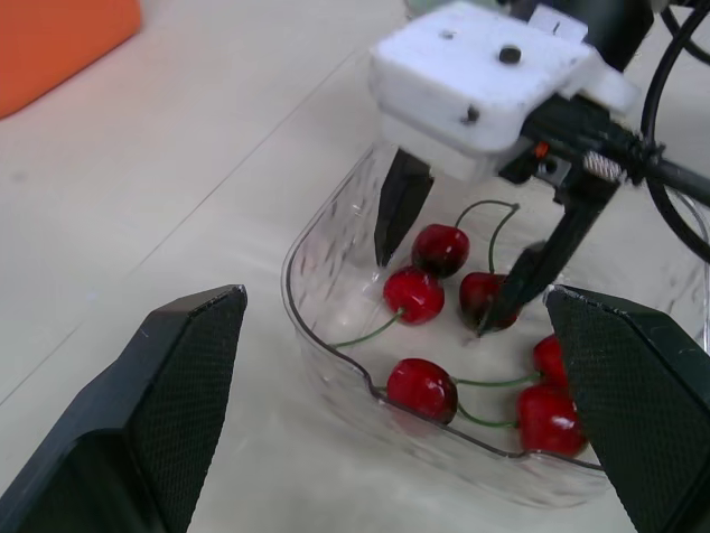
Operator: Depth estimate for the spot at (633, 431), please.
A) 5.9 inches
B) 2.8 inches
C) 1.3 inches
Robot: B
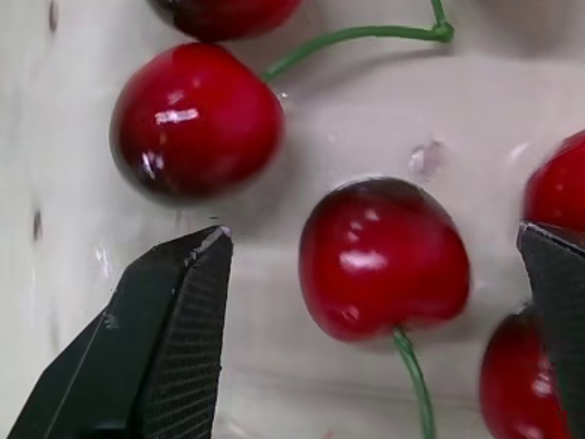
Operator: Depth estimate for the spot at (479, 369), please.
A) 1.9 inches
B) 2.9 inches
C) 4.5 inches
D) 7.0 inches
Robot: C
